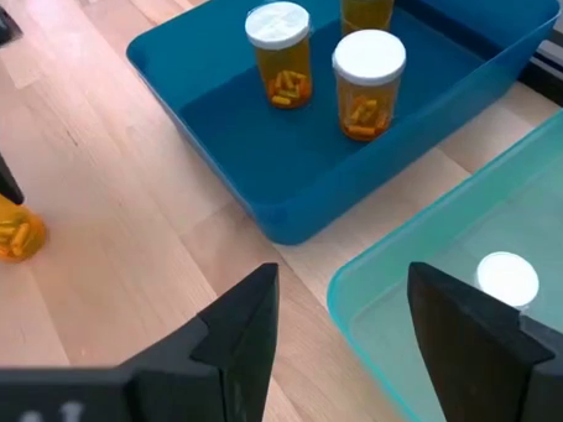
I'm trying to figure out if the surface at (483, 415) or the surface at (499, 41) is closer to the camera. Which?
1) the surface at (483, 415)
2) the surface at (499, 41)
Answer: 1
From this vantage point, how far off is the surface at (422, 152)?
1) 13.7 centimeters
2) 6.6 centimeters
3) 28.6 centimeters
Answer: 3
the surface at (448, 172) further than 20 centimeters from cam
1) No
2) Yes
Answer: 2
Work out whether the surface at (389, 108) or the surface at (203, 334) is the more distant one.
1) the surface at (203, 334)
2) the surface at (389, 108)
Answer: 2
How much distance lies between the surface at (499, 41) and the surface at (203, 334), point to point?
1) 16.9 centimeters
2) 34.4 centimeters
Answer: 2
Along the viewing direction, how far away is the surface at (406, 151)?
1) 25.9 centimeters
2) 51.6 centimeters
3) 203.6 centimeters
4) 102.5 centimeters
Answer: 1
